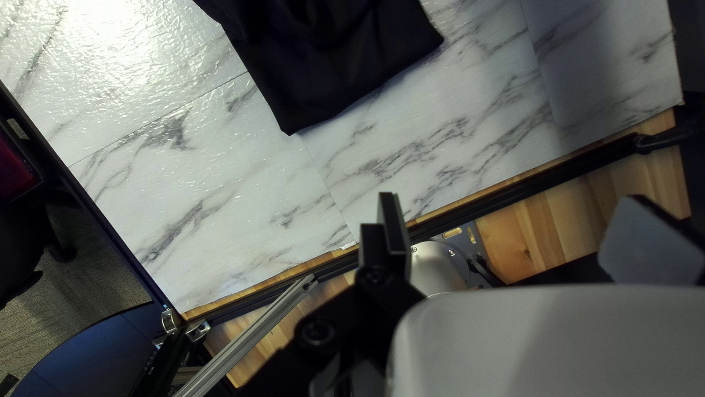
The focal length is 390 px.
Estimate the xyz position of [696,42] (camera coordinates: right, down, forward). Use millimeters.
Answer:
(430, -192, 468)

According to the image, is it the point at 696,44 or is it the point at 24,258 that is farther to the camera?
the point at 24,258

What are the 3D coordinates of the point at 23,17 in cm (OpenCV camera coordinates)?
(-37.9, -21.9, 46.1)

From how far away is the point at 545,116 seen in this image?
50.0cm

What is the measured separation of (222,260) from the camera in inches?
22.84

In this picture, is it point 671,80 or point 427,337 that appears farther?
point 671,80

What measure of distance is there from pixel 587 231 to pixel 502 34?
0.311m

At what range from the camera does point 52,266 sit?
1.617 m

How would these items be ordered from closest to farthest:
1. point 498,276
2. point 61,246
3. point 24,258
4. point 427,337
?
point 427,337 < point 498,276 < point 24,258 < point 61,246

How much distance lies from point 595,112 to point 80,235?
175.7 centimetres

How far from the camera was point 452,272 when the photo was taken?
498 millimetres

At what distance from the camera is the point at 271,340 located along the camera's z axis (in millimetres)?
642

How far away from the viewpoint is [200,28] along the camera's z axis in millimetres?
465

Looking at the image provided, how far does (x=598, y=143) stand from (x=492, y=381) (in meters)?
0.565

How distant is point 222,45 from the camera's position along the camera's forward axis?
0.472m

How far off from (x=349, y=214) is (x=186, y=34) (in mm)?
309

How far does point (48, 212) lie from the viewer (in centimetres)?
152.2

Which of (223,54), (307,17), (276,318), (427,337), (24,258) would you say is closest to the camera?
(427,337)

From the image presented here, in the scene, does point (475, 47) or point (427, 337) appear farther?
point (475, 47)

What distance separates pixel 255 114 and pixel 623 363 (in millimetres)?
485

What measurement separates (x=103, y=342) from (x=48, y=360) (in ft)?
0.509

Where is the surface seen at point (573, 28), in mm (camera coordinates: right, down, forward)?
(278, -206, 462)

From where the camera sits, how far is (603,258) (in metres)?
0.151
